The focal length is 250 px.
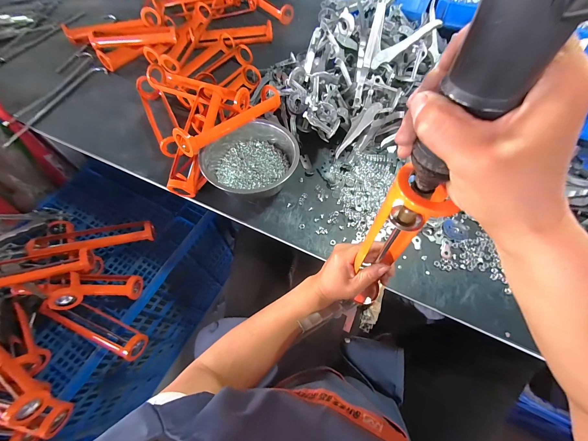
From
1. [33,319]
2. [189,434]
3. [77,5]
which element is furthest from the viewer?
[77,5]

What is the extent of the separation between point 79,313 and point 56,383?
0.14 m

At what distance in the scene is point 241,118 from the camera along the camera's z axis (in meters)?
0.50

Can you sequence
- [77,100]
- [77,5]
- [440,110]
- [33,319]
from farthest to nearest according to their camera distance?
1. [77,5]
2. [77,100]
3. [33,319]
4. [440,110]

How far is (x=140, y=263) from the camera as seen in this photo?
0.66 m

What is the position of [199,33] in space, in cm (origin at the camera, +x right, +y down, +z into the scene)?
(-28.4, -56.3, 75.2)

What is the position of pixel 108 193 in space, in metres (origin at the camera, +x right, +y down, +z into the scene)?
(-0.564, -0.083, 0.759)

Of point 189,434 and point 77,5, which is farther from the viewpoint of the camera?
point 77,5

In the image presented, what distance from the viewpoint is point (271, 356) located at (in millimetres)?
357

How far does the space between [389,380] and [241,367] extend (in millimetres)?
294

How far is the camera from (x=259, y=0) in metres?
0.86

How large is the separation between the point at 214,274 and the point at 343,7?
85.4cm

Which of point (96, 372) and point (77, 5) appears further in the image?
point (77, 5)

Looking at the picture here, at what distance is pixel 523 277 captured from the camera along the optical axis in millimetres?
177

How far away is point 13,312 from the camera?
0.55 meters

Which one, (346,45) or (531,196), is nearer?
(531,196)

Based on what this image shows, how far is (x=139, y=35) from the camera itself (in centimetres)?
76.3

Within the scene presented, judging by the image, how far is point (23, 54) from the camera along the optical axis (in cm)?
71.3

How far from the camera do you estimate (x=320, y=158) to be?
1.864ft

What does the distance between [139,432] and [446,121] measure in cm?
32.5

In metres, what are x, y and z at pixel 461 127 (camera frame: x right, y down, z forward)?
(0.081, -0.045, 0.120)

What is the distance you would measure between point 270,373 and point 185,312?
51.2cm

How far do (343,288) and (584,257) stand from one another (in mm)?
222
